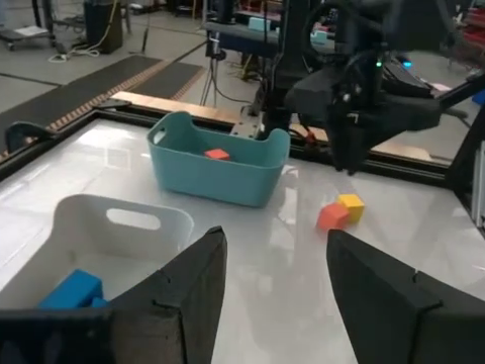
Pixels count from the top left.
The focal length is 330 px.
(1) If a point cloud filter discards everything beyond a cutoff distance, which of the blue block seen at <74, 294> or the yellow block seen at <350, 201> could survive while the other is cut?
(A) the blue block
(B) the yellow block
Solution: (A) the blue block
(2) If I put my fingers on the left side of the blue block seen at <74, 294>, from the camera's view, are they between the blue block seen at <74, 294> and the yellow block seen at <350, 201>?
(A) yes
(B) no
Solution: (B) no
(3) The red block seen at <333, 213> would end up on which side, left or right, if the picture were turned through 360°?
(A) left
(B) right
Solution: (B) right
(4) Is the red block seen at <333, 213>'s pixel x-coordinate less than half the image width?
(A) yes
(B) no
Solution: (B) no
